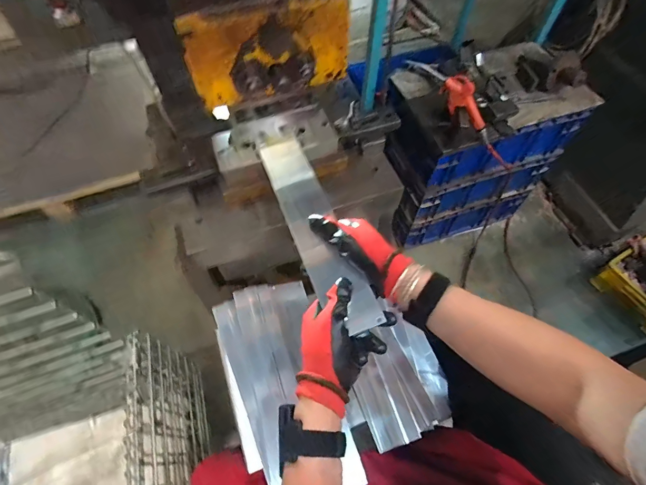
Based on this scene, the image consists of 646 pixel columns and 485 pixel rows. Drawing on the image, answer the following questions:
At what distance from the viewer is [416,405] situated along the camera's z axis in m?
0.53

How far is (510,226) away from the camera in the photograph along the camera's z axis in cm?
136.9

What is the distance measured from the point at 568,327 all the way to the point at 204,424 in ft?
3.78

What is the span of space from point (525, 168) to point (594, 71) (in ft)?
1.26

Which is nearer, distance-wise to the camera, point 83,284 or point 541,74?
point 541,74

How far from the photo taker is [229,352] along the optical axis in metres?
0.59

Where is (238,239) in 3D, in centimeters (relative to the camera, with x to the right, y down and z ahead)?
(-13.3, -0.5, 56.5)

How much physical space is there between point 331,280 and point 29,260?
4.220ft

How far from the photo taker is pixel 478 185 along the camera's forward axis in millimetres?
1143

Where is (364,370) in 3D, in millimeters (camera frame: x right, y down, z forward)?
(66, 202, 564)

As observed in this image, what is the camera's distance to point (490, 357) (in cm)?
37.0

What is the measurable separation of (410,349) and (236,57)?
1.578 ft

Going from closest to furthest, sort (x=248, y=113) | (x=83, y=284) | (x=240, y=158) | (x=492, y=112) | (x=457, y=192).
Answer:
(x=248, y=113), (x=240, y=158), (x=492, y=112), (x=457, y=192), (x=83, y=284)

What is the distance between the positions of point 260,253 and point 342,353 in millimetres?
262

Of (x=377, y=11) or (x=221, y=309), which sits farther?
(x=377, y=11)

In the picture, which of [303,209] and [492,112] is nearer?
[303,209]

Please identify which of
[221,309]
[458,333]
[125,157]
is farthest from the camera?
[125,157]

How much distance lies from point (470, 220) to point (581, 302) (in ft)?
1.52

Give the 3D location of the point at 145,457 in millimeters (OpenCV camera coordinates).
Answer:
(-304, 367, 611)

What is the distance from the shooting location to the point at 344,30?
1.227 feet

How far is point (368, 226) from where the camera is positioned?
447mm

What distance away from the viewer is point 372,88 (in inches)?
39.03

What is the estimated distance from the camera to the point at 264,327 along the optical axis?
602 mm
